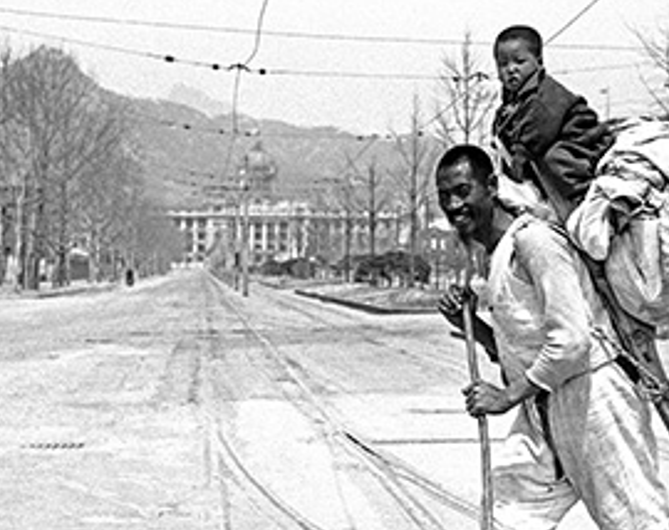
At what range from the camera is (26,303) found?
228ft

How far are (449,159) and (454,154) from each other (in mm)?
24

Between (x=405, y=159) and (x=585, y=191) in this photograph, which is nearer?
(x=585, y=191)

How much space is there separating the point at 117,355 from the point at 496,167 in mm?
21475

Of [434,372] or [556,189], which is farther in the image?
[434,372]

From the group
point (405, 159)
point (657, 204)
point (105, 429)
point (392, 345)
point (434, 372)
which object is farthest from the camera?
point (405, 159)

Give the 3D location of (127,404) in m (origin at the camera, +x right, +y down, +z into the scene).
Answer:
(-2.09, 1.41, 17.64)

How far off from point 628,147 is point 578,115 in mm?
294

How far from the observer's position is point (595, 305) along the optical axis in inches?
222

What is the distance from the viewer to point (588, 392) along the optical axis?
5561mm

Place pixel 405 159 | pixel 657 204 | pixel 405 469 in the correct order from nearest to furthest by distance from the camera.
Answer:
pixel 657 204 < pixel 405 469 < pixel 405 159

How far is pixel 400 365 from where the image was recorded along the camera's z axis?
24.3 m

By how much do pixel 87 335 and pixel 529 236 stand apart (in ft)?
96.8

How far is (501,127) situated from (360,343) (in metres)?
25.0

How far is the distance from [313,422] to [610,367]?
1022 centimetres

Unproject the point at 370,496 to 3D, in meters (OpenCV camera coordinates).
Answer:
(0.22, 1.41, 10.62)

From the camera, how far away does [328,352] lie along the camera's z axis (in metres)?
27.9

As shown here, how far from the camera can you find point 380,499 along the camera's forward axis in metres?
10.5

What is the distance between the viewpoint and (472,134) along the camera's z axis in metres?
47.6

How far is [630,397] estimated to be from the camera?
560cm

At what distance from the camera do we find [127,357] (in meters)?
26.5

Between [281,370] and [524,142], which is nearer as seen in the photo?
[524,142]

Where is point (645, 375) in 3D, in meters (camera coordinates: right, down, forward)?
(1.01, 0.36, 5.62)
